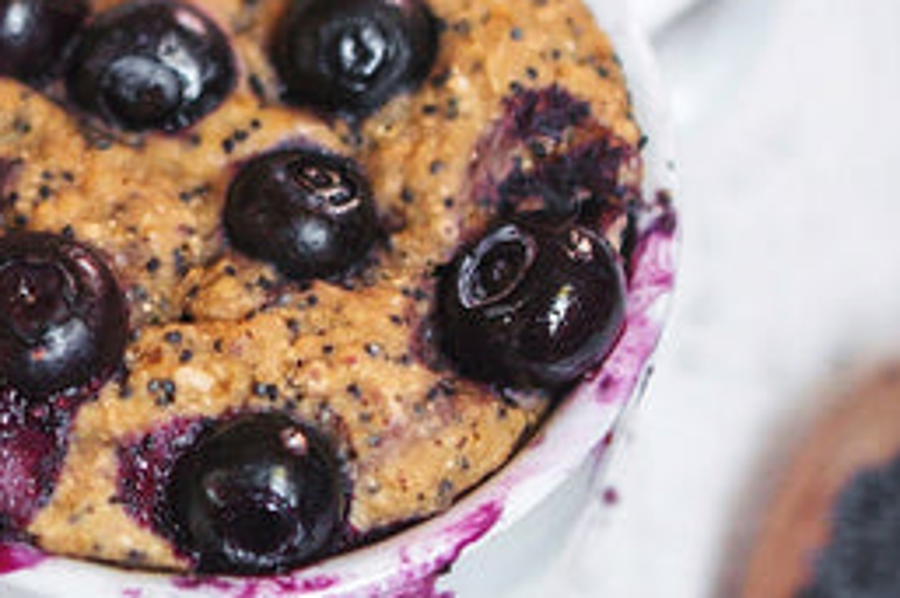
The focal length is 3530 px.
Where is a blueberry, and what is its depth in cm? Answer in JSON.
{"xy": [530, 305], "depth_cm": 31.5}
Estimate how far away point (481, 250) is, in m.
0.32
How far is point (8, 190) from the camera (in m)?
0.33
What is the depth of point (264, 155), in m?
0.33
